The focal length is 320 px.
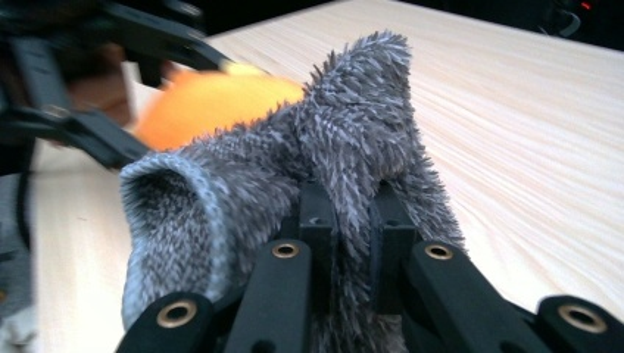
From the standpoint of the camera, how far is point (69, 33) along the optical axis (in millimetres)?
164

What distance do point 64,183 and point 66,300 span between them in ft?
0.423

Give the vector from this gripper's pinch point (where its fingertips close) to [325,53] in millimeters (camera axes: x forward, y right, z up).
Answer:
(325, 12, 178)

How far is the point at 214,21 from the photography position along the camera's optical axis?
62.2cm

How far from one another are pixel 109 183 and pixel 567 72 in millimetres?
471

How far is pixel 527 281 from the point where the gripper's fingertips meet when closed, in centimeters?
13.8

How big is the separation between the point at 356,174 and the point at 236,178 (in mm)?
33

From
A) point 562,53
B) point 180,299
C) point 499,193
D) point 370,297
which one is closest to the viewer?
point 180,299

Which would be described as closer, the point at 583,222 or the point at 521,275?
the point at 521,275

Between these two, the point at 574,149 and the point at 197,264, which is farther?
the point at 574,149

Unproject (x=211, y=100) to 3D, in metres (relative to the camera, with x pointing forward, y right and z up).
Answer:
(0.131, -0.041, 0.032)

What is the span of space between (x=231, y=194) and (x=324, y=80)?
4.2 centimetres

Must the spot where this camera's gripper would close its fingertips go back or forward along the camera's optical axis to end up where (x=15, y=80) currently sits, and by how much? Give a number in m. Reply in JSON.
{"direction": "forward", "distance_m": 0.029}

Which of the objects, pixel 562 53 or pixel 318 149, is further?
pixel 562 53

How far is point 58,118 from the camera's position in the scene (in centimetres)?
13.0

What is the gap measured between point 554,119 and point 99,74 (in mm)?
353

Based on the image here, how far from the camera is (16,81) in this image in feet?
0.464

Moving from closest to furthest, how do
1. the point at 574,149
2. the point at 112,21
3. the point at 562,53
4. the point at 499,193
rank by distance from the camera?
the point at 112,21
the point at 499,193
the point at 574,149
the point at 562,53

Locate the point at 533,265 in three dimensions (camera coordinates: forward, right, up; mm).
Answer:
(183, 128, -51)

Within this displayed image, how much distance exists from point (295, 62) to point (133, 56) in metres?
0.266

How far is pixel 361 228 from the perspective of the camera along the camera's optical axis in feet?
0.276

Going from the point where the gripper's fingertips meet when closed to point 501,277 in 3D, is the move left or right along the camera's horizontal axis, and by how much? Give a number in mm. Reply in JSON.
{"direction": "right", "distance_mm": 99}

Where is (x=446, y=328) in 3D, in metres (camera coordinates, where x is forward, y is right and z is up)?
(0.053, 0.022, -0.025)

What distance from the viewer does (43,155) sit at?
314 mm

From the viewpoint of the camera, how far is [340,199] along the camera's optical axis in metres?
0.086

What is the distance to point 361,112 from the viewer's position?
0.292 ft

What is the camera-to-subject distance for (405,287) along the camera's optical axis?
7.2 cm
